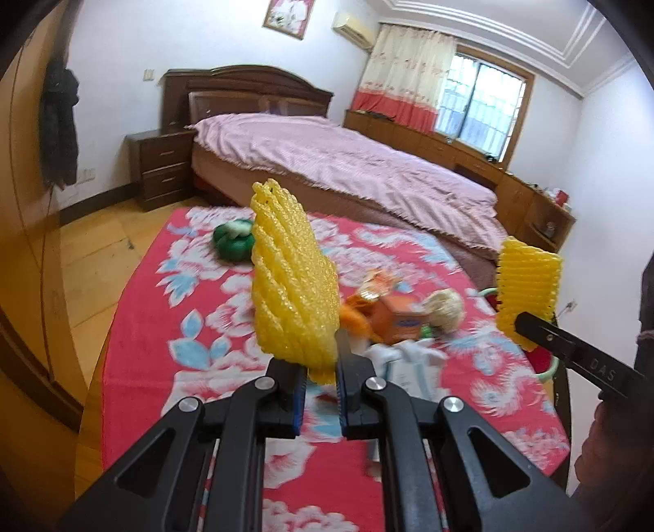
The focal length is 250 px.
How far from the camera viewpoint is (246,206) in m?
1.29

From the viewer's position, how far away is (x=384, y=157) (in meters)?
1.69

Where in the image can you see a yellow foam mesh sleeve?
(292, 278)

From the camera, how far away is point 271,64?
1.77m

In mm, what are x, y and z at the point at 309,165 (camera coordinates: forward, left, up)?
(1092, 71, 489)

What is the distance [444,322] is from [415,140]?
10.460ft

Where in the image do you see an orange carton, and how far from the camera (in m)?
(399, 321), 0.239 m

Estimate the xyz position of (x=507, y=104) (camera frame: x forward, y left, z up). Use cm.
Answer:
(216.1, -250.5, 226.4)

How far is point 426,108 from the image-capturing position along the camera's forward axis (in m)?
2.65

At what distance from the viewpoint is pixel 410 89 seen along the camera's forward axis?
2.60 meters

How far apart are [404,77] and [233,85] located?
7.819 ft

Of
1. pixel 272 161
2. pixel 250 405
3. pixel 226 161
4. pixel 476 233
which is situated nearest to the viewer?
pixel 250 405

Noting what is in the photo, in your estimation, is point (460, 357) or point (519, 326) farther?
point (460, 357)

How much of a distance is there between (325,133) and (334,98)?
4.260ft

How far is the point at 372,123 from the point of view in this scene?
2.97 metres

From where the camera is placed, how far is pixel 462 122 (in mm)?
2671

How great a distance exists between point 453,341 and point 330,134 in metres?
2.13

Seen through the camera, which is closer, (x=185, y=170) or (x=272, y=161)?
(x=272, y=161)

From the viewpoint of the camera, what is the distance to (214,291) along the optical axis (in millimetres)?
282
